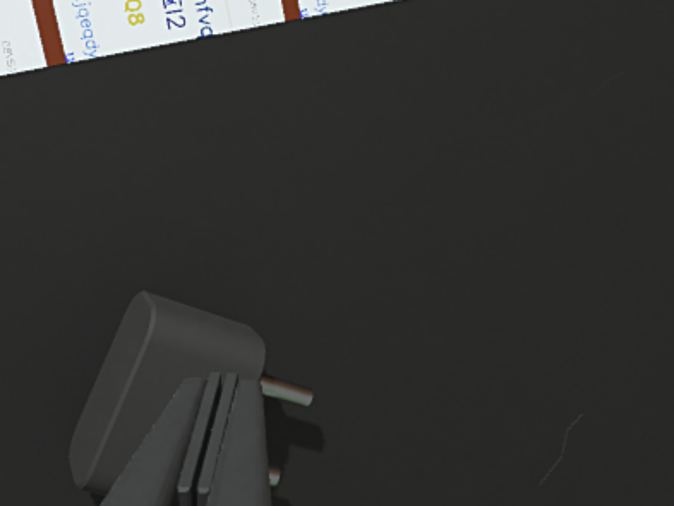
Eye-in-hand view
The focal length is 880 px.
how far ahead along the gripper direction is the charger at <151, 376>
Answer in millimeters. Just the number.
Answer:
33
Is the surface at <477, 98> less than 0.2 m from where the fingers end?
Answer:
Yes.
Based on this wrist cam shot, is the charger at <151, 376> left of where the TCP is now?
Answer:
Yes.
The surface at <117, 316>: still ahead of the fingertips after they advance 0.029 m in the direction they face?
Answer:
Yes.
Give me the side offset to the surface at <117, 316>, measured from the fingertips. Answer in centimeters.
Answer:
left 3.3
